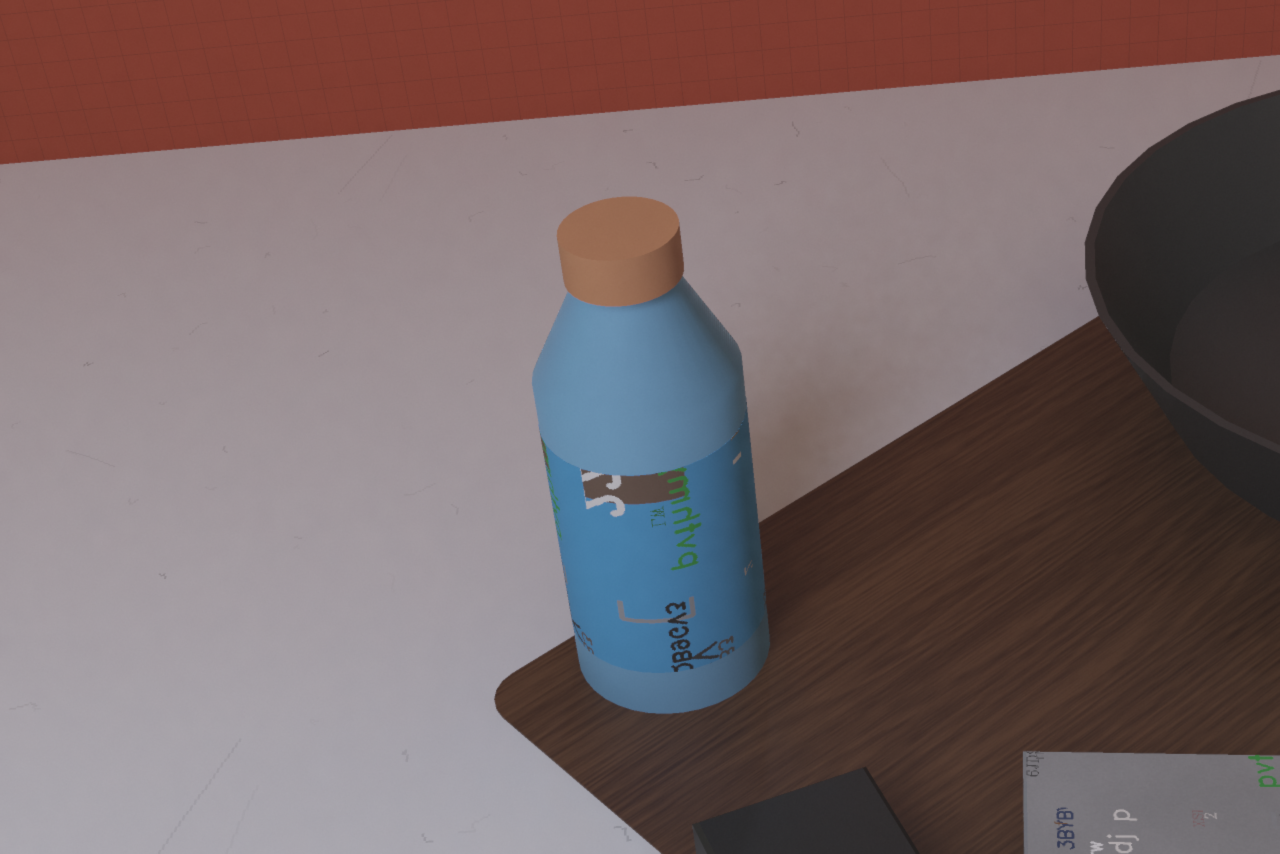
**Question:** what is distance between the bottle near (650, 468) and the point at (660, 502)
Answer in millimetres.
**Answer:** The segment joining the bottle near (650, 468) and the point at (660, 502) has a length of 11 mm.

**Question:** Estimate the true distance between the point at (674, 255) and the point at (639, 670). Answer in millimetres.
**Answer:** The vector from the point at (674, 255) to the point at (639, 670) has a length of 120 mm.

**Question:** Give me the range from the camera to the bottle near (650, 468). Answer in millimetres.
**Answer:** From the lens, the bottle near (650, 468) is about 529 mm away.

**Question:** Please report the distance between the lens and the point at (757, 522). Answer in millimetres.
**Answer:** The z-distance from the camera to the point at (757, 522) is 569 mm.

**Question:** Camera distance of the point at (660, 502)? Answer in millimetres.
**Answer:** Seen from the camera, the point at (660, 502) lies at a depth of 535 mm.

